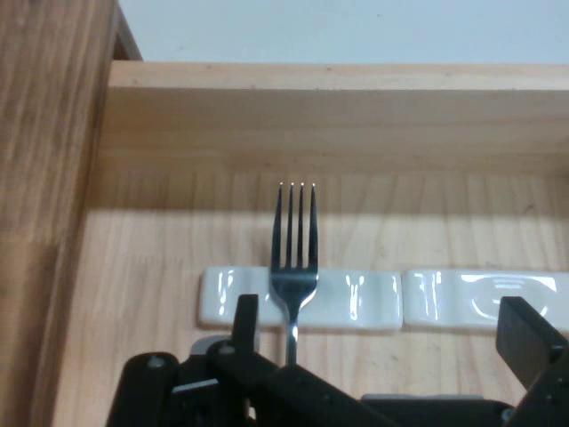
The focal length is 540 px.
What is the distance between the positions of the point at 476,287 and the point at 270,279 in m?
0.115

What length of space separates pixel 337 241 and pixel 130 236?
127 millimetres

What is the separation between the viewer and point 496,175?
0.338 m

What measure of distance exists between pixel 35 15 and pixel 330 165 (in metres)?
0.175

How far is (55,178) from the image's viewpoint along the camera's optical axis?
8.73 inches

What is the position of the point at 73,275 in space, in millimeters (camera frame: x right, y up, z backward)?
(-87, -26, -222)

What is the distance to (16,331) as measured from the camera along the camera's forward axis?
197 millimetres

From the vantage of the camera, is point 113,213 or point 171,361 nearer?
point 171,361

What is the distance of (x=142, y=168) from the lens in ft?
1.136

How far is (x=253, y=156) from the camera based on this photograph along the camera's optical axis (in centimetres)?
32.3

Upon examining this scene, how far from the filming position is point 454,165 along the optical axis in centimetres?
32.8

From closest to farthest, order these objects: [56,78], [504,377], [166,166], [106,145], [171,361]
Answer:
[171,361] → [56,78] → [504,377] → [106,145] → [166,166]

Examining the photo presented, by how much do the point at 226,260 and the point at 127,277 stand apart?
5.9 cm

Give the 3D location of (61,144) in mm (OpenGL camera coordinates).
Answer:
(-94, 29, -227)

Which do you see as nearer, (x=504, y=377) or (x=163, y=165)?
(x=504, y=377)

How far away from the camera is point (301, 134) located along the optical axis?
0.299 metres

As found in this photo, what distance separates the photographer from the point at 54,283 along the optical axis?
0.685 feet

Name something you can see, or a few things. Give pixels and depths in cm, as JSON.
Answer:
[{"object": "fork", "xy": [294, 281], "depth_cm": 30.3}]
